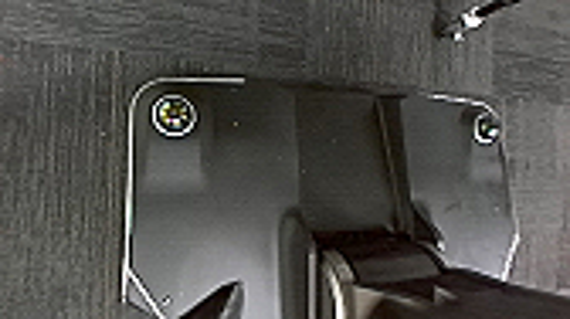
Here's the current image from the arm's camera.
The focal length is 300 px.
how far is the floor at pixel (59, 171) from pixel (486, 181) in real life
I need it in centimeters.
80.5
Tell me how far into the scene the floor at pixel (59, 171) sits, measured from the camera. I need it in centimeters.
58.7
Estimate how far from the lens pixel (134, 45) is. I need it in centimeters.
63.1
Is the distance from the camera to pixel (229, 235) greater than the distance to pixel (106, 127)? (yes/no)
no
